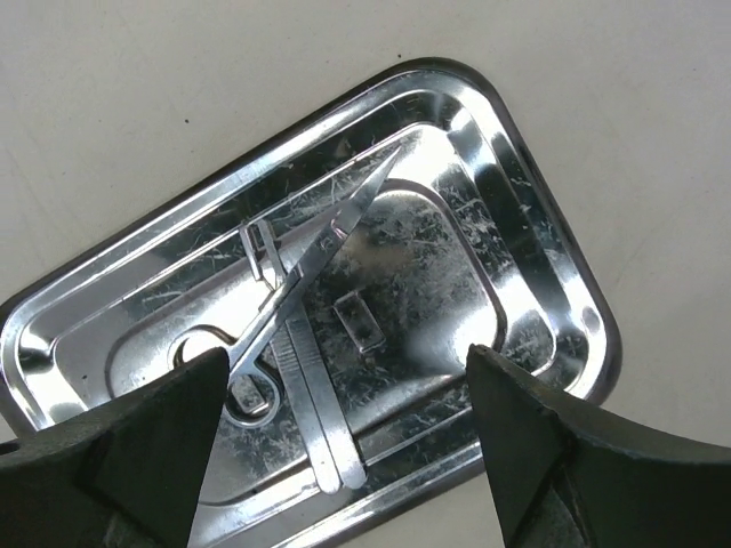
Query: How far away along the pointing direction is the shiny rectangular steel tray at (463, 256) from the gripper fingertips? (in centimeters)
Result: 4.8 centimeters
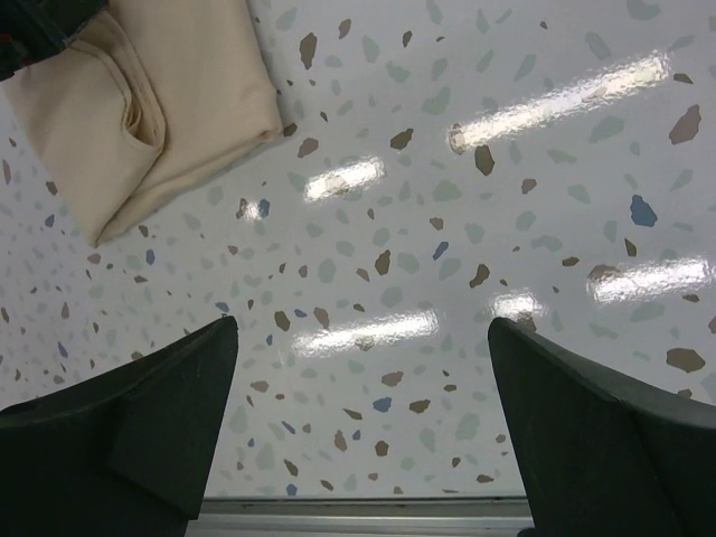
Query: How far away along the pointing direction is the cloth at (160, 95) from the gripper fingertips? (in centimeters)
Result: 26.7 centimeters
